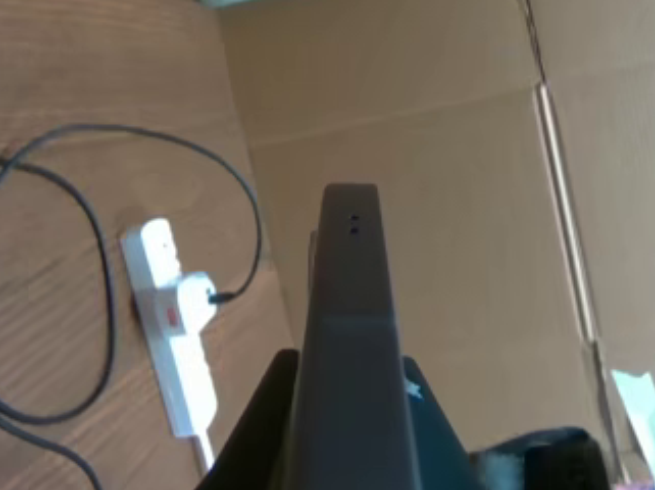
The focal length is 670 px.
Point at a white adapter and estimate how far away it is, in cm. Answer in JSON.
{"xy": [176, 311], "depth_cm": 59.1}
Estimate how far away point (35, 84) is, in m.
0.534
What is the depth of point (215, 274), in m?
0.795
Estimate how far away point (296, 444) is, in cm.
6.5
